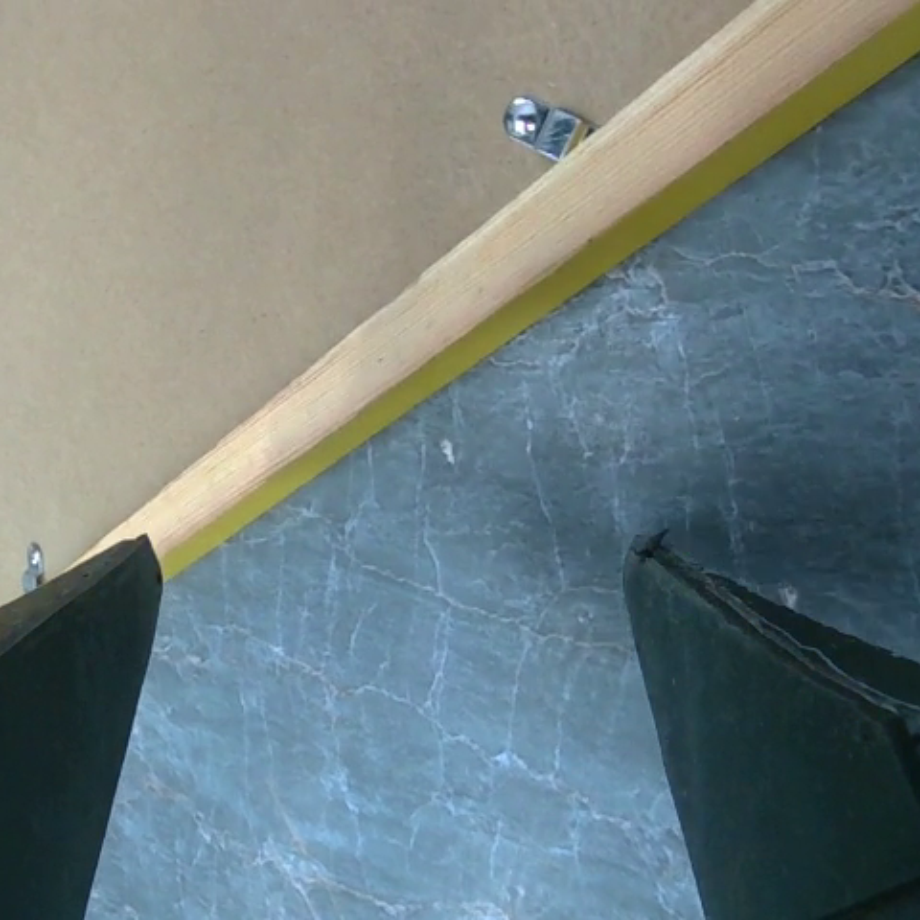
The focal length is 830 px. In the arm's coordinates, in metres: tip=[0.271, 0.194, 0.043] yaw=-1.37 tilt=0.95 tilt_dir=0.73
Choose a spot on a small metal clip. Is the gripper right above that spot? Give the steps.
Small metal clip: pixel (547, 129)
Going straight down, the gripper lands at: (481, 527)
Gap right in the picture ≈ 0.016 m
Gap up in the picture ≈ 0.078 m
Picture right, in the arm's axes = (cos(yaw), sin(yaw)) = (cos(-1.37), sin(-1.37)) = (0.199, -0.980)
Picture up, in the arm's axes = (-sin(yaw), cos(yaw)) = (0.980, 0.199)
Move = gap right × picture right + gap up × picture up = 0.016 × (0.199, -0.980) + 0.078 × (0.980, 0.199) = (0.080, 0.000) m
Target = tip + move = (0.271, 0.194) + (0.080, 0.000) = (0.351, 0.194) m
Length of the move = √(0.080² + 0.000²) = 0.080 m
Lined up (within 0.02 m)? 0.080 ≥ 0.02, so no
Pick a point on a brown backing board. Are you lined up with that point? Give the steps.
Brown backing board: pixel (117, 192)
Going straight down, the gripper lands at: (481, 527)
Gap right in the picture ≈ -0.115 m
Gap up in the picture ≈ 0.083 m
Picture right, in the arm's axes = (cos(yaw), sin(yaw)) = (cos(-1.37), sin(-1.37)) = (0.199, -0.980)
Picture up, in the arm's axes = (-sin(yaw), cos(yaw)) = (0.980, 0.199)
Move = gap right × picture right + gap up × picture up = -0.115 × (0.199, -0.980) + 0.083 × (0.980, 0.199) = (0.058, 0.129) m
Target = tip + move = (0.271, 0.194) + (0.058, 0.129) = (0.329, 0.323) m
Length of the move = √(0.058² + 0.129²) = 0.141 m
Lined up (within 0.02 m)? 0.141 ≥ 0.02, so no
